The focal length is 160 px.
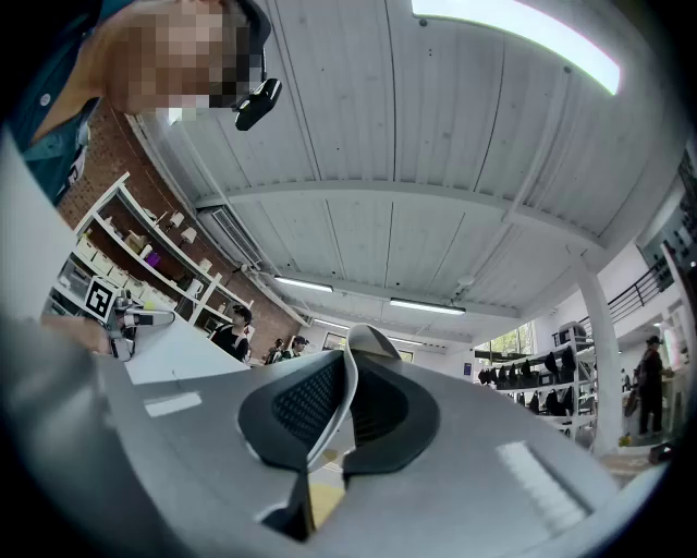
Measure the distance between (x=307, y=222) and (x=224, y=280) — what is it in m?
2.523

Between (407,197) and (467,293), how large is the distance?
2099 mm

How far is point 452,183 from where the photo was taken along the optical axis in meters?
1.177

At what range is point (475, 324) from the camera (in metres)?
3.106

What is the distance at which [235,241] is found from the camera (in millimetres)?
2548

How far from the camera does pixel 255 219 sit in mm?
2365

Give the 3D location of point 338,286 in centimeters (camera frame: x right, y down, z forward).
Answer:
(-16.6, 23.8, 312.0)

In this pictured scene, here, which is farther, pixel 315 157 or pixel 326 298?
pixel 326 298

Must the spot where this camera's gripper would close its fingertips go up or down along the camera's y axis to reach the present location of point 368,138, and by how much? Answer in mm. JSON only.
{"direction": "up", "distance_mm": 1144}

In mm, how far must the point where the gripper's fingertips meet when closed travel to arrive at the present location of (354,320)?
4680

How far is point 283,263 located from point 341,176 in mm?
2344

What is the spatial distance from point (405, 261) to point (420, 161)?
4.326 ft

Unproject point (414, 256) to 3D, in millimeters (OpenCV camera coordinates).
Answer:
(894, -225, 2077)

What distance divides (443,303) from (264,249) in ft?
11.590

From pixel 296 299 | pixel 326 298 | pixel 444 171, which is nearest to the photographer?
pixel 444 171

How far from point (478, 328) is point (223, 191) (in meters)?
5.802

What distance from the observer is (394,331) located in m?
4.359

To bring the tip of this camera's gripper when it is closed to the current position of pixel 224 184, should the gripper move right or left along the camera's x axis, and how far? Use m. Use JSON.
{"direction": "left", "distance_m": 1.748}

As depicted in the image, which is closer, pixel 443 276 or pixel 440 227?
pixel 440 227

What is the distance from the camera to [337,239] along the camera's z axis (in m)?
2.251

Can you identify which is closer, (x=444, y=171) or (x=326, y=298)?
(x=444, y=171)

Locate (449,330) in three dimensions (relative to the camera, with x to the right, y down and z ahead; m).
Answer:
(2.716, 1.518, 3.821)

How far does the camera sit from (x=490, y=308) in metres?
2.366

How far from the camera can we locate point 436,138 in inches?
37.12

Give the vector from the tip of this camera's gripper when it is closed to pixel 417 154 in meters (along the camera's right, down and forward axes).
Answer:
(0.577, -1.014, 0.985)

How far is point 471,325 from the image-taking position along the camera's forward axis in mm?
3213

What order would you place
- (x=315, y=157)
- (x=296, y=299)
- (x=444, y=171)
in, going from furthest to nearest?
(x=296, y=299) > (x=315, y=157) > (x=444, y=171)
